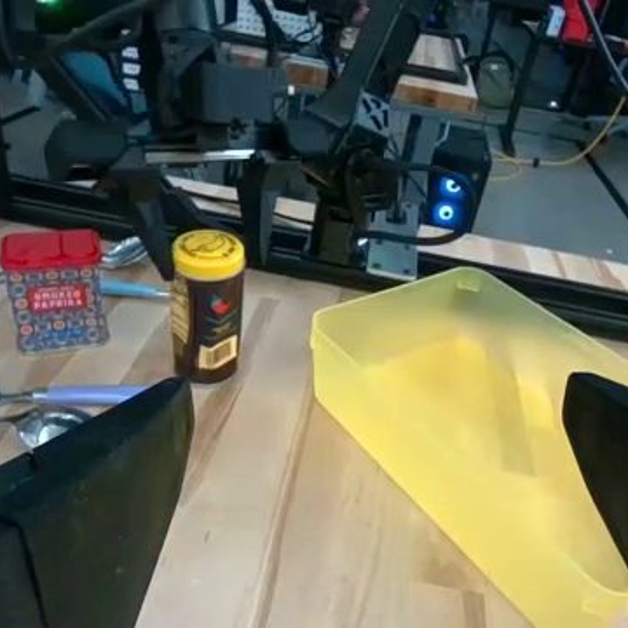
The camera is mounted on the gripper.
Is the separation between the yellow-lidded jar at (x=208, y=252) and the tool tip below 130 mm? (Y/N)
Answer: N
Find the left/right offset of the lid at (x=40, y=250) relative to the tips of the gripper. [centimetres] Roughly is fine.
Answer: 22 cm left
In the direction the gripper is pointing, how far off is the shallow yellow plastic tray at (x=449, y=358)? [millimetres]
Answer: 357 mm
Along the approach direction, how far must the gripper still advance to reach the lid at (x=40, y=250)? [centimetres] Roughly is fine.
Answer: 29 cm
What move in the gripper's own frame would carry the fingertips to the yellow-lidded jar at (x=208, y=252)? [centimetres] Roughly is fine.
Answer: 10 cm left, 4 cm down, 26 cm forward
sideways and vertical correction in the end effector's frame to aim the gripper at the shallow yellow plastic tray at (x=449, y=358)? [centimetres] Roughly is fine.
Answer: 8 cm right, 16 cm down
